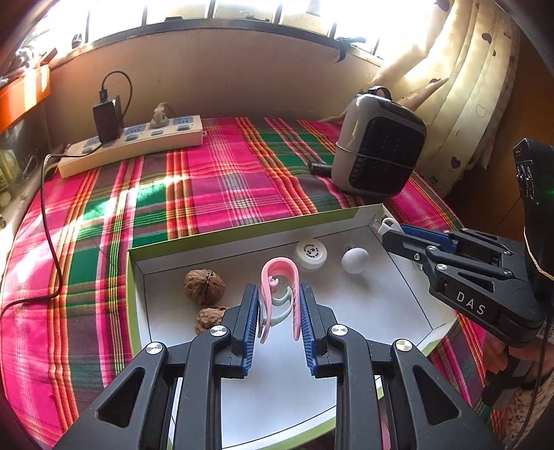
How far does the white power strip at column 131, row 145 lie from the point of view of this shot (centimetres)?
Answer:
23.4 cm
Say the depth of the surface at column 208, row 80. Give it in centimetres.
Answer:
33.7 cm
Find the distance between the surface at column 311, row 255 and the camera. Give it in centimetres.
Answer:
16.8 cm
